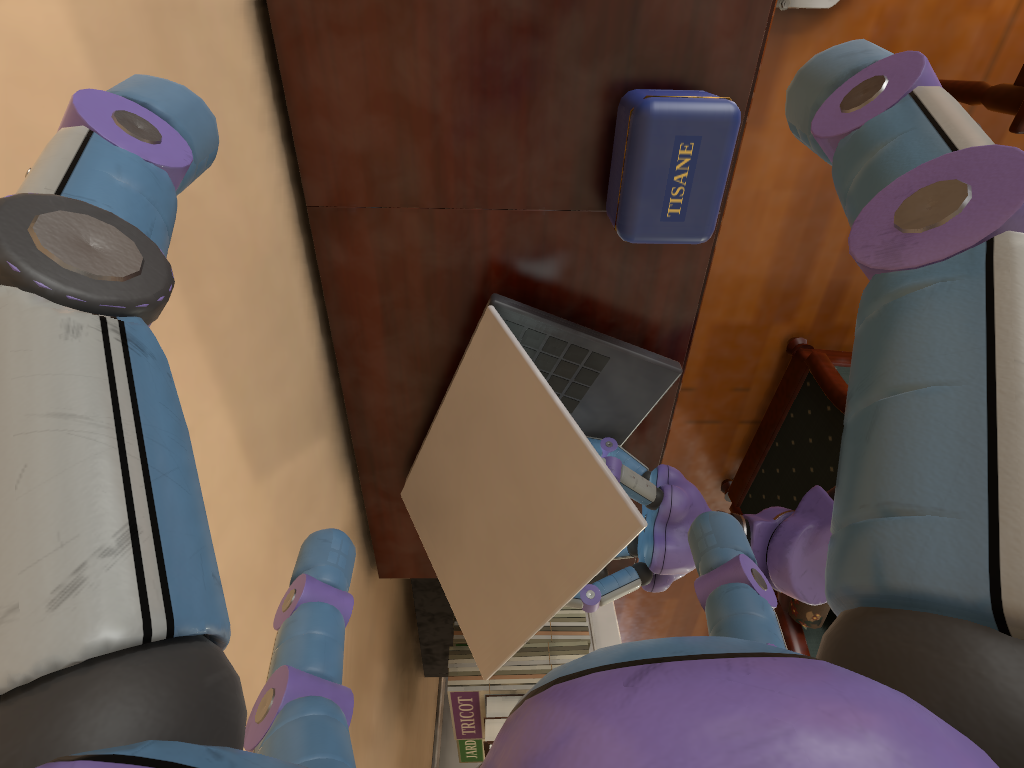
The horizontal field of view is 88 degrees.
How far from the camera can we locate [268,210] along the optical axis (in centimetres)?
48.5

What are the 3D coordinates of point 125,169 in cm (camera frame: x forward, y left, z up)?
(8.9, 6.5, 3.6)

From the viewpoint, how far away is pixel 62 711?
0.04 metres

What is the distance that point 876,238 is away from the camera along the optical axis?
7.7cm

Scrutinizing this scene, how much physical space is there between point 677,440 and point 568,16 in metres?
1.75

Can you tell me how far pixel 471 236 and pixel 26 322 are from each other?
1.728 feet

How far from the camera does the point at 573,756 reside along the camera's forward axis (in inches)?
1.10

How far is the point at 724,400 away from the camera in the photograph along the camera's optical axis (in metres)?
1.92

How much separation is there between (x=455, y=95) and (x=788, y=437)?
1639mm

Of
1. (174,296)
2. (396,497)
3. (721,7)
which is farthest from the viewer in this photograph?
(396,497)

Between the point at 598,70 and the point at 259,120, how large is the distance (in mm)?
304

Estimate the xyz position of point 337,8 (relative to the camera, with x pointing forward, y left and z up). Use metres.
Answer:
(0.452, 0.148, 0.319)

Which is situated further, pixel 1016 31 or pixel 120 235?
pixel 1016 31

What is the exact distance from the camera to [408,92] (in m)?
0.49

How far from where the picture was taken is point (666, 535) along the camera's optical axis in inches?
21.22

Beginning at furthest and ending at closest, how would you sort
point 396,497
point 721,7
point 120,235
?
point 396,497 > point 721,7 > point 120,235

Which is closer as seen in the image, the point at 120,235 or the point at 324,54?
the point at 120,235

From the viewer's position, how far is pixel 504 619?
56.5 cm

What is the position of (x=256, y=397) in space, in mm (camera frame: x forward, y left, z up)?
(462, 222, -12)

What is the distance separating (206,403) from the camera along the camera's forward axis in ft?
1.25

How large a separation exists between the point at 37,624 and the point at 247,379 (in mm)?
439

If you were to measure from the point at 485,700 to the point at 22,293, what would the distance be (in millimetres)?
1140

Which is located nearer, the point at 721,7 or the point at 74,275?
the point at 74,275
